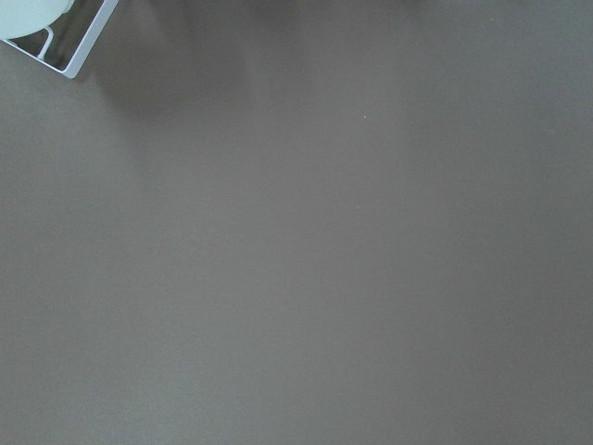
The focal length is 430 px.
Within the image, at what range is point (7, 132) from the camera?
1.173ft

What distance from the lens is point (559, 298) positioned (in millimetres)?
347

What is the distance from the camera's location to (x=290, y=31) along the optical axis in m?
0.352

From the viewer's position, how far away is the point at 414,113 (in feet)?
1.148

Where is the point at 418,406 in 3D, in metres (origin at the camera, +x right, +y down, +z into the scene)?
(0.098, 0.147, 0.349)

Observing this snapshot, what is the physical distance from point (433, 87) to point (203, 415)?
327 mm

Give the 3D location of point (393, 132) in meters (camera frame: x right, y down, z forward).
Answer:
(0.078, -0.075, 0.350)

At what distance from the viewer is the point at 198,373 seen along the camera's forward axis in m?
0.353

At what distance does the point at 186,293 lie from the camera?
1.161 ft

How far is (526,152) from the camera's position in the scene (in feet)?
1.141

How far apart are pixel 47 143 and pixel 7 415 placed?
0.230 meters

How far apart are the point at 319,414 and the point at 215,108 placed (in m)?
0.265

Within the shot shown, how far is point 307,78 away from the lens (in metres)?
0.352

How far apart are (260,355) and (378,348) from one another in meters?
0.096

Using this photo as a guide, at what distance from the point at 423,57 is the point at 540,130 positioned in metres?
0.111

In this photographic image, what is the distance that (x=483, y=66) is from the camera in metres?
0.349

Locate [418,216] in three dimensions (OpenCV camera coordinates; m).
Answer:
(0.098, -0.007, 0.350)

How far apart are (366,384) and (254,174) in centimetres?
19.3
